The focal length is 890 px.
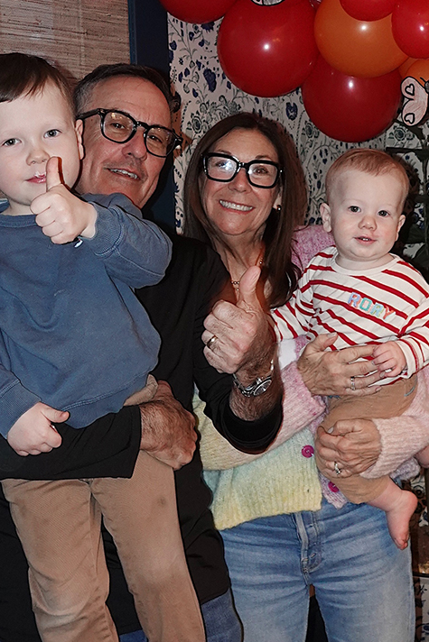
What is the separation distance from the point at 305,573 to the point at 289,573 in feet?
0.11

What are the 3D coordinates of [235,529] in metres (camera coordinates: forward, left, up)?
(1.72, -0.04, -0.40)

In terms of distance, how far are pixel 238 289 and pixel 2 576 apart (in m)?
0.62

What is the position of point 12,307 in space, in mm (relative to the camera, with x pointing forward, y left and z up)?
(1290, 293, 20)

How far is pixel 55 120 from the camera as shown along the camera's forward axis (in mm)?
1274

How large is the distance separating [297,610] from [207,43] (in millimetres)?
1767

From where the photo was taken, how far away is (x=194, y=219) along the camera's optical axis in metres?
1.85

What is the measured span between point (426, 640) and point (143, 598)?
202 cm

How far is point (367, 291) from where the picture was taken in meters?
1.78

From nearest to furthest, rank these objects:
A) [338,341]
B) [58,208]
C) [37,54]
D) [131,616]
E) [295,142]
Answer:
[58,208] < [131,616] < [338,341] < [37,54] < [295,142]

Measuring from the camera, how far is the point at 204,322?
1516 mm

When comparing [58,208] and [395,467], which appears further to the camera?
[395,467]

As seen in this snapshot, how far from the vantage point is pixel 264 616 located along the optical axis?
5.56ft

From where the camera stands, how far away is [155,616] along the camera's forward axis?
4.54 feet

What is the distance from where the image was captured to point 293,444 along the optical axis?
1.76 meters

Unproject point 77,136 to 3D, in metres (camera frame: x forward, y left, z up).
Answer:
(1.33, 0.21, 0.28)

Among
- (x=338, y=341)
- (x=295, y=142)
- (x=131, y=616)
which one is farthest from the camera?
(x=295, y=142)

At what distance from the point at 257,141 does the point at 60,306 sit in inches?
28.2

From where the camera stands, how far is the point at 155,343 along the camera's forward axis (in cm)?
138

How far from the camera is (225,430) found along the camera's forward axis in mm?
1569

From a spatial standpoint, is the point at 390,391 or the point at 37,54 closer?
the point at 390,391

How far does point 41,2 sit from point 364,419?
129cm

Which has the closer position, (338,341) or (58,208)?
(58,208)
